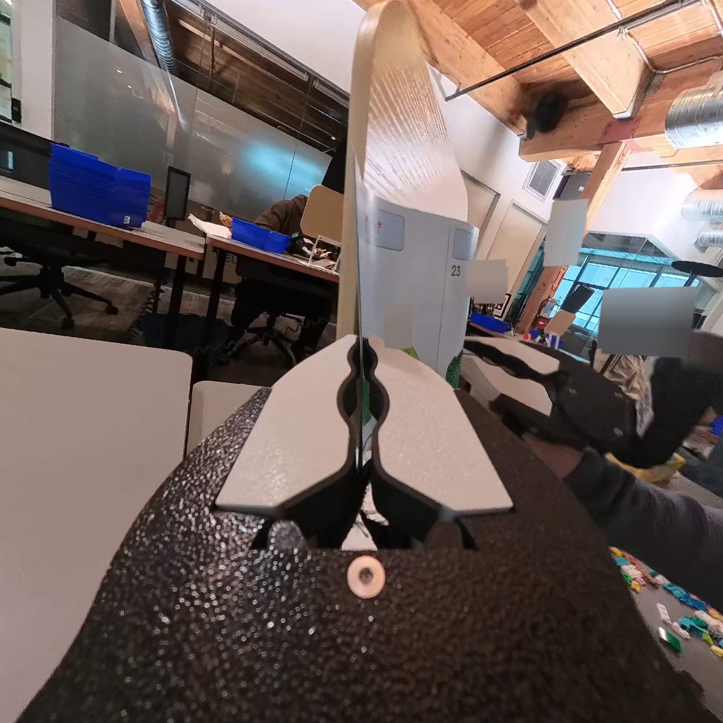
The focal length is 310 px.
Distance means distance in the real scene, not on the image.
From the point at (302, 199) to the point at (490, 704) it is 2.50 meters.
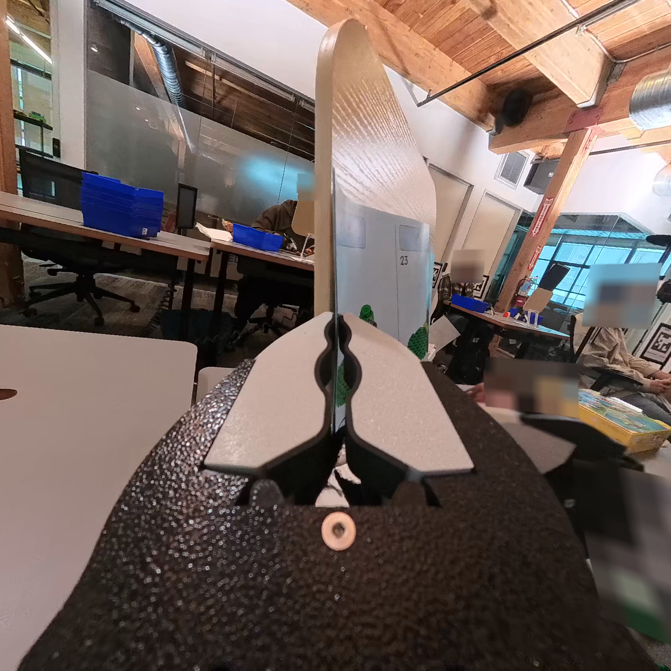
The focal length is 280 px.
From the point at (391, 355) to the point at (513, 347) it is 5.32 meters.
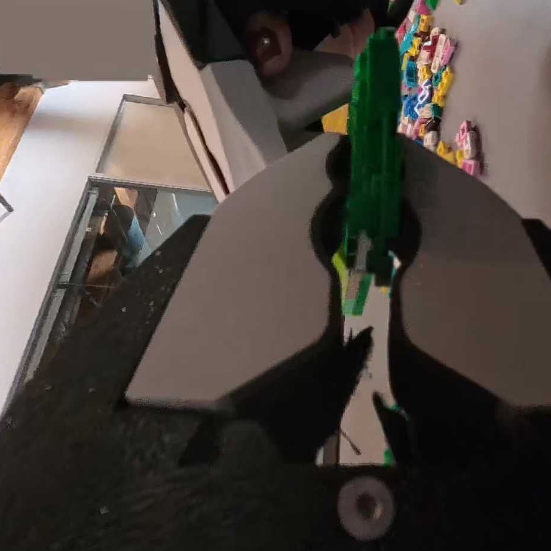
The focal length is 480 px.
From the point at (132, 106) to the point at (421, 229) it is 5.24 meters.
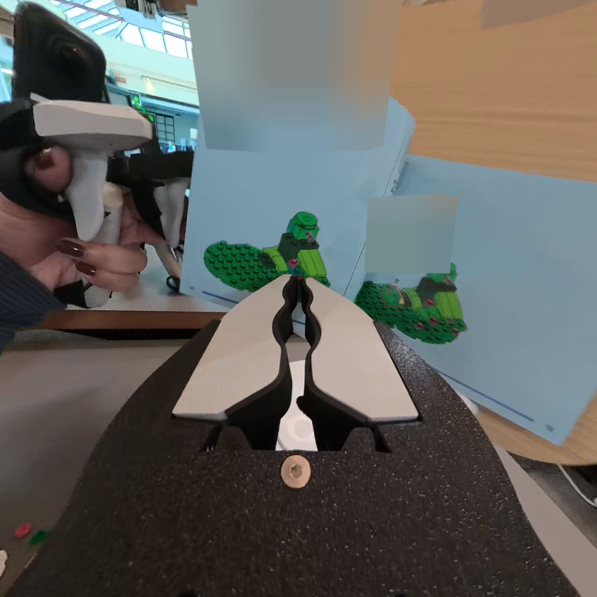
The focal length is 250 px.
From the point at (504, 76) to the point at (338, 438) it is 0.21 meters.
